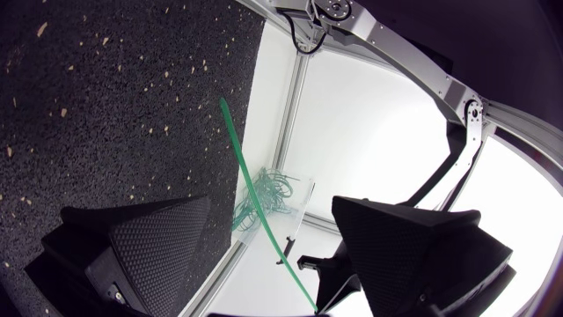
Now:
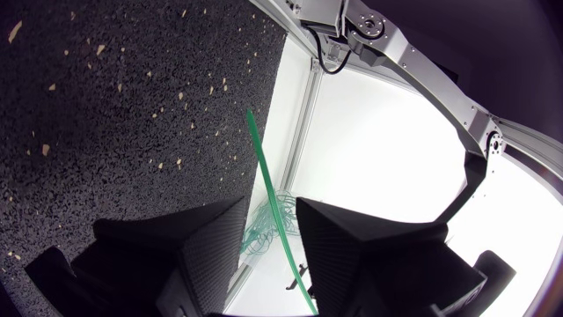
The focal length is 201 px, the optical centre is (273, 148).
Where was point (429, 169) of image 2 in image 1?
[419, 149]
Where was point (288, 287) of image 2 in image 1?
[278, 262]
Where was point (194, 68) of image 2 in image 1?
[177, 52]
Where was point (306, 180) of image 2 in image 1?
[297, 160]
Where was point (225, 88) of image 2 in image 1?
[205, 68]
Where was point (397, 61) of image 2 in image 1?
[365, 38]
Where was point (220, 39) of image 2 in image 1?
[198, 28]
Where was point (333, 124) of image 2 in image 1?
[321, 105]
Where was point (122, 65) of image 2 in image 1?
[121, 51]
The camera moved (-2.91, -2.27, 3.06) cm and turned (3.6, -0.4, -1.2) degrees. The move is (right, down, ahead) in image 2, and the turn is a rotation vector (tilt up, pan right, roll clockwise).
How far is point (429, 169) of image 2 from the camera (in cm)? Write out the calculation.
Match in image 1: (419, 149)
Lens distortion: too large to triangulate
Depth ≈ 59.1 cm
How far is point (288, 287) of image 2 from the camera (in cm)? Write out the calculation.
Match in image 1: (278, 262)
Lens distortion: too large to triangulate
Depth ≈ 42.1 cm
